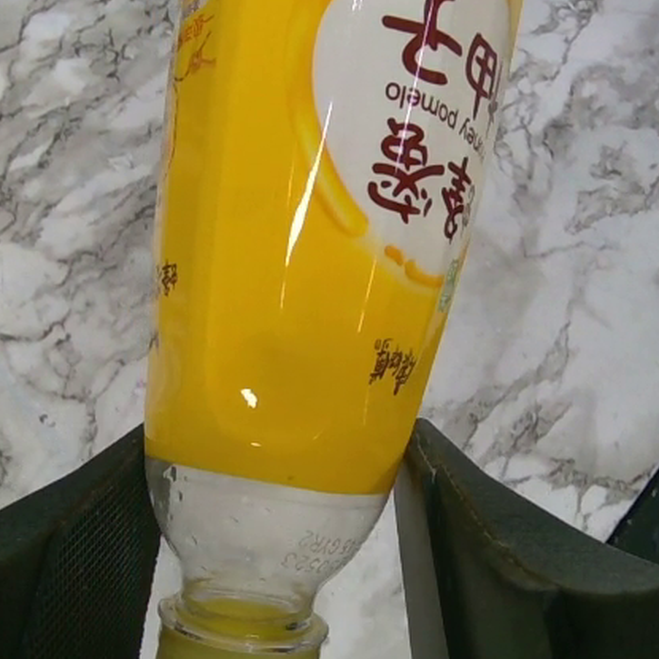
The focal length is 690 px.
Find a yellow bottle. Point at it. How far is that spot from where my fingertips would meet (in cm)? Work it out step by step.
Where the fingertips would meet: pixel (280, 433), depth ≈ 14.9 cm
Yellow bottle: pixel (343, 56), depth ≈ 10.5 cm
Forward = object depth − fingertip depth = 10.5 − 14.9 = -4.4 cm
Right of the fingertips ≈ 1.2 cm
Down from the fingertips ≈ -6.3 cm
Straight-line distance = √(forward² + right² + down²) = √((-4.4)² + 1.2² + (-6.3)²) = 7.8 cm
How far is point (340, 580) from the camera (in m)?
0.28
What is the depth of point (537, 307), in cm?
34.3
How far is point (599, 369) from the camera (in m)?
0.34
